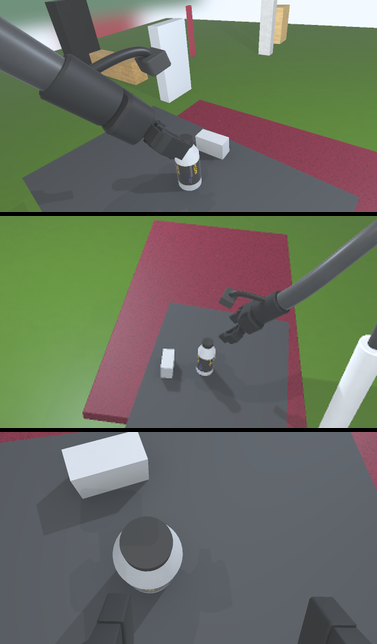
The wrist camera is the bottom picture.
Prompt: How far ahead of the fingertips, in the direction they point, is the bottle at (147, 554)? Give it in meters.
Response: 0.05 m

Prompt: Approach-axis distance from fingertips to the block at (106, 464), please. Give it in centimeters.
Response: 16 cm

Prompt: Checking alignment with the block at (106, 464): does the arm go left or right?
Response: left

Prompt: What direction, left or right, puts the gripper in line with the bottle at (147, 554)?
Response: left

